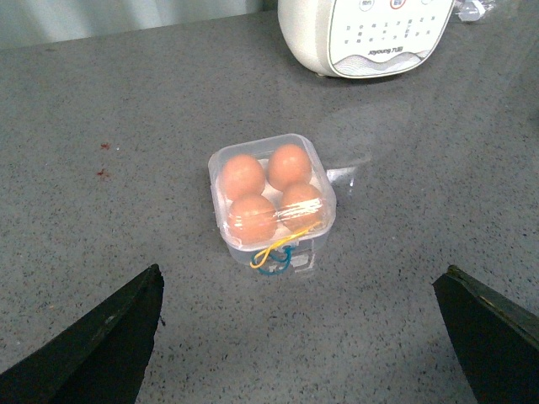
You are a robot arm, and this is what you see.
[request] Jaw opening for the egg at (289, 164)? Say it as you would aloud.
[reply] four centimetres
[request] Tell me the distance from the viewpoint to the box at (318, 208). Say it as you would aloud.
[reply] twenty-seven centimetres
[request] I'd like to know the width of the box at (318, 208). Say it as you would aloud.
[reply] ten centimetres
